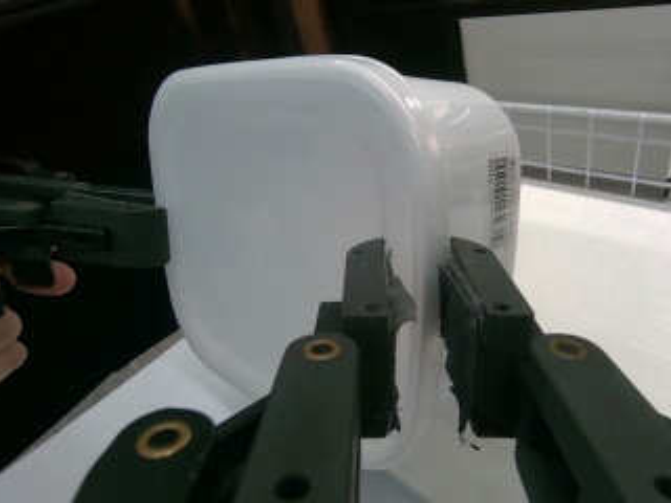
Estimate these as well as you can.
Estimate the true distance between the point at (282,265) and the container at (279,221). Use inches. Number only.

0.7

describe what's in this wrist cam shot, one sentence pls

A white plastic container with a lid and a barcode on its side is tipped up on a white surface, with dark gripper jaws at its edge and another dark tool touching it from the left, near a person's fingers.

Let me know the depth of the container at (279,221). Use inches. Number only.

6.2

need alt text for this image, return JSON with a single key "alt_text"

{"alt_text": "Dark gripper jaws at the edge of a white lidded plastic container, with a second tool on the left"}

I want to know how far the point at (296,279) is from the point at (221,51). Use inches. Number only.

48.5

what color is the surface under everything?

White

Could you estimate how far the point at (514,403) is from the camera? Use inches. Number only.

3.0

